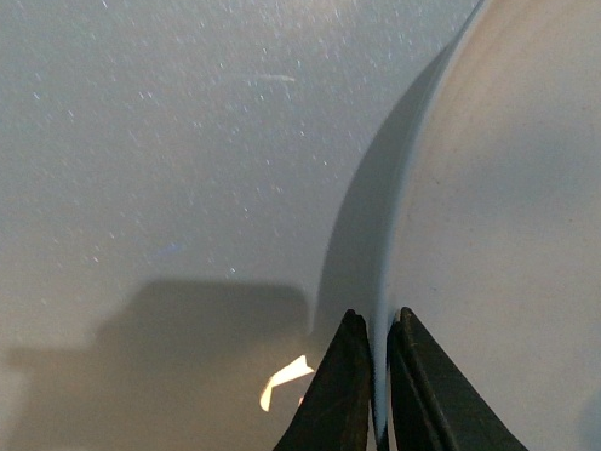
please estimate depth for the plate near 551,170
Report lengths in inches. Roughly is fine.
4
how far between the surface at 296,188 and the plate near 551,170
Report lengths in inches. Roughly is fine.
2
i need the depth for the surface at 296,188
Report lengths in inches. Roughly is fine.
4
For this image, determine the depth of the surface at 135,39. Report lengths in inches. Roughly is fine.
4
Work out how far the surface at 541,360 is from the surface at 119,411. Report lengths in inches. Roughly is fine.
4
